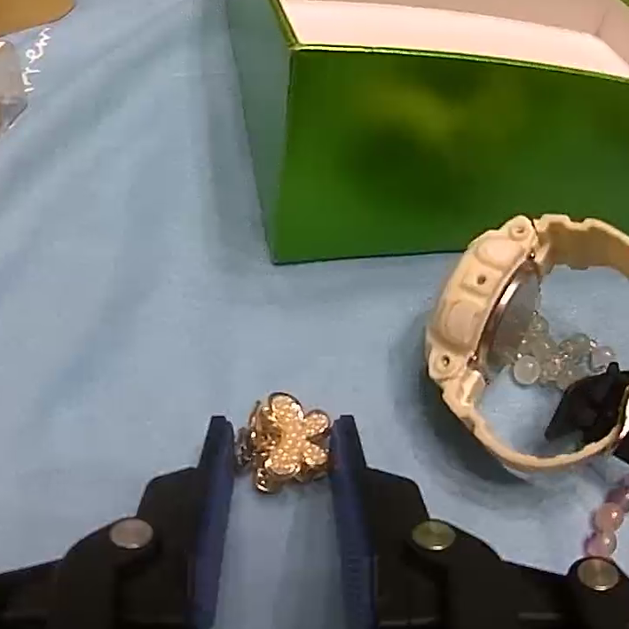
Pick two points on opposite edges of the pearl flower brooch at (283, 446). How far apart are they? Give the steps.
Physical span ≈ 2.3 cm
Endpoints: (279, 490), (289, 394)
Span in the image = sqrt((289 - 279)^2 + (490 - 394)^2) = 97 px
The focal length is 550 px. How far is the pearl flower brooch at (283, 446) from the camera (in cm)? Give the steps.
Depth = focal length * physical span / span in the image = 550 * 2.3 / 97 = 13.0 cm
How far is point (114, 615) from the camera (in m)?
0.060
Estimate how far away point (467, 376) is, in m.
0.121
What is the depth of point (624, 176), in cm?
15.3
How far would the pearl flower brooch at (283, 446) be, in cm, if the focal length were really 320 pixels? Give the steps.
Depth = focal length * physical span / span in the image = 320 * 2.3 / 97 = 7.6 cm
